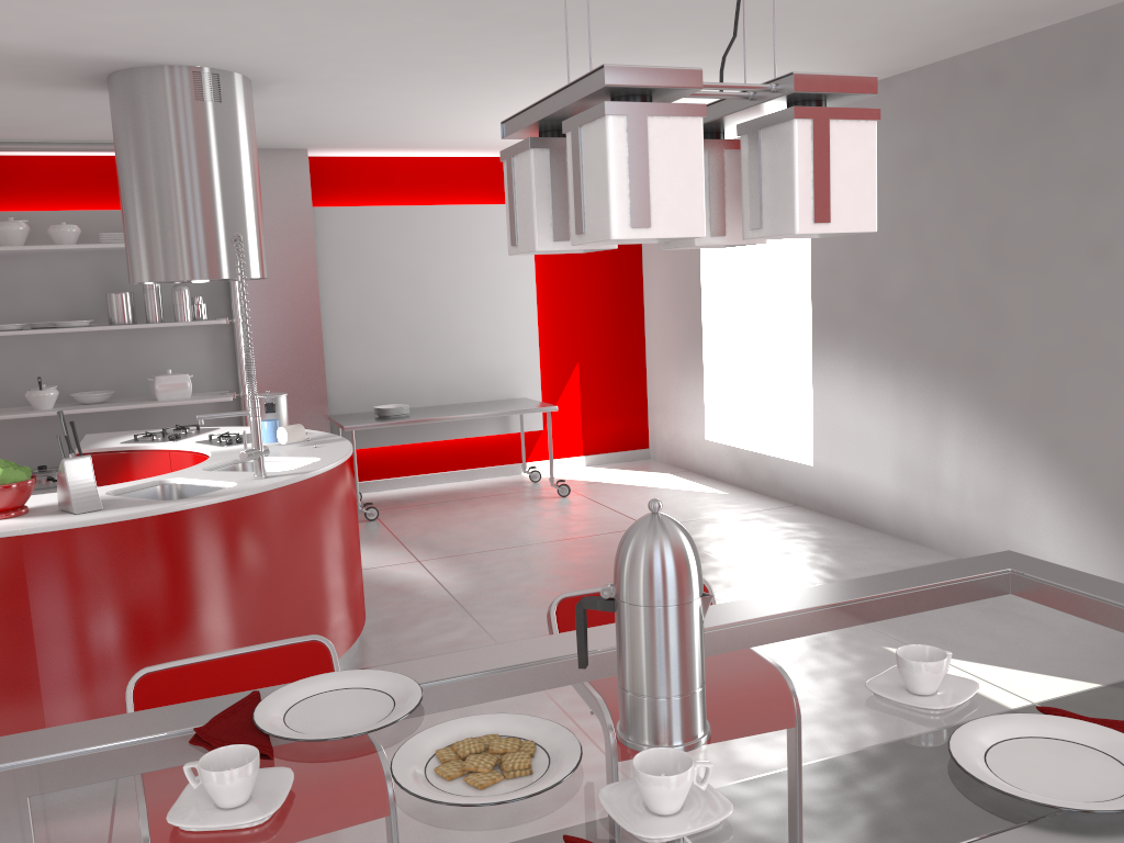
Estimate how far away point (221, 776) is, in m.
1.01
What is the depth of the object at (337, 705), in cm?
126.7
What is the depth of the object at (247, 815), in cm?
104.4
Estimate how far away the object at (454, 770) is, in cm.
109.1
